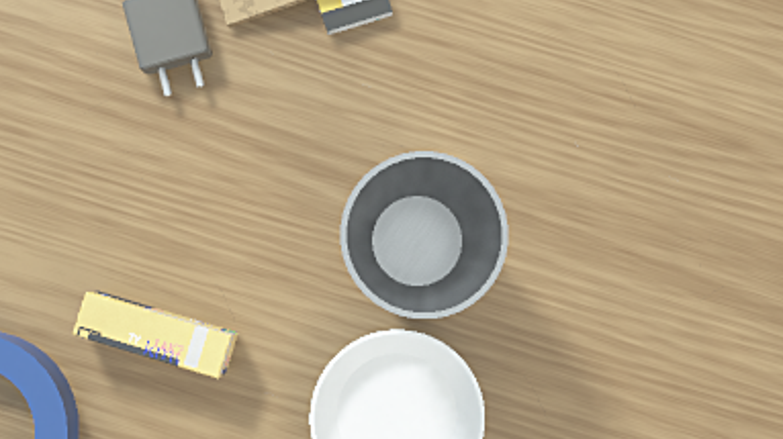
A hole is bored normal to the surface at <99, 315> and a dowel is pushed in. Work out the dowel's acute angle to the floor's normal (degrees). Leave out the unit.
0
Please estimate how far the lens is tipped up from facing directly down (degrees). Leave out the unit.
3
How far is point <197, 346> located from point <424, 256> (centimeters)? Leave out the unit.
13.6
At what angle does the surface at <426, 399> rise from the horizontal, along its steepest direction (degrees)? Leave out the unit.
0
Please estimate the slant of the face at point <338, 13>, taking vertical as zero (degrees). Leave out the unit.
89
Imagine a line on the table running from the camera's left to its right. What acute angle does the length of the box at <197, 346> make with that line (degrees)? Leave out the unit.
17
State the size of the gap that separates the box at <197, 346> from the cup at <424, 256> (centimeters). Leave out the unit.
8.1
